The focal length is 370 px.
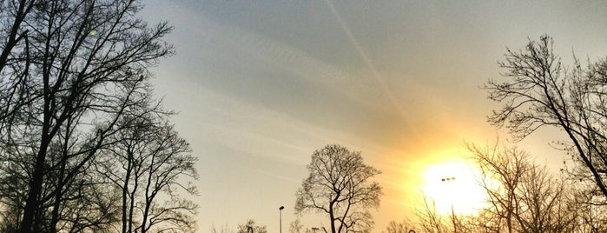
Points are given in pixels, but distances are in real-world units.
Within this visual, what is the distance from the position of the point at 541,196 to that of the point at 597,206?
10.5 feet

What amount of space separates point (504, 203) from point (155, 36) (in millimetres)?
13723

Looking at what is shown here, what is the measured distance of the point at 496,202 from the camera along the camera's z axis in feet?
45.4

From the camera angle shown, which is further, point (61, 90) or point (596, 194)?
point (596, 194)

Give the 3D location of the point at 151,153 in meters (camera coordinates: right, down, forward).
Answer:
(-11.08, 2.69, 27.28)

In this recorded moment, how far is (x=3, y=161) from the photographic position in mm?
9086

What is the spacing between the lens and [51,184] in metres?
10.9

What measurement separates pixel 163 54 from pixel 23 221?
20.2ft

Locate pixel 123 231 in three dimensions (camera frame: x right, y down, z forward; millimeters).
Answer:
(-11150, 7137, 23219)

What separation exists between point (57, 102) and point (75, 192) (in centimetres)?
306

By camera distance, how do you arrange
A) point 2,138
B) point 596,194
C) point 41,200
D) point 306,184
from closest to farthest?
point 2,138 → point 41,200 → point 596,194 → point 306,184

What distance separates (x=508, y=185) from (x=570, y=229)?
2526 millimetres

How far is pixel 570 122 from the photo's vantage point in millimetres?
13633

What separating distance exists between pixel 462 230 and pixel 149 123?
12.0 m

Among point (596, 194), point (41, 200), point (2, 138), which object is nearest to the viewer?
point (2, 138)

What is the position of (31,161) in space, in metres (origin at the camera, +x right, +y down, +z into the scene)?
(-7.60, 1.25, 10.46)

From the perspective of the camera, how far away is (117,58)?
11.9 metres

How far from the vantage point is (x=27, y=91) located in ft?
28.4

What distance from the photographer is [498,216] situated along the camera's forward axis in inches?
529

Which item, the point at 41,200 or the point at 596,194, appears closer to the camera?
the point at 41,200

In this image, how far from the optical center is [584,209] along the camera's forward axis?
1327cm

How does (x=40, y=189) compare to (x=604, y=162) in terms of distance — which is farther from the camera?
(x=604, y=162)

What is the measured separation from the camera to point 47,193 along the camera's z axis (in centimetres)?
1185
